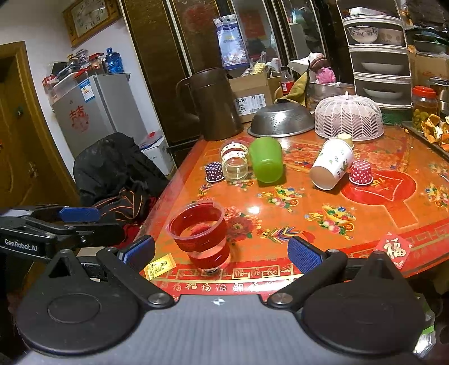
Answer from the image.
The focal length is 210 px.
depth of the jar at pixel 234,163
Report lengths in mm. Roughly 422 mm
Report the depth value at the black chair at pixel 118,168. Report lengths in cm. Roughly 110.6 cm
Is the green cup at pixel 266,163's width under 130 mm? Yep
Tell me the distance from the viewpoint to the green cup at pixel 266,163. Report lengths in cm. Roughly 37.1 cm
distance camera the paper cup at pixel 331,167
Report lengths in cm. Roughly 30.0 cm
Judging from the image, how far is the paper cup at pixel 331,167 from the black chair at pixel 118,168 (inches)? Roughly 44.1 in
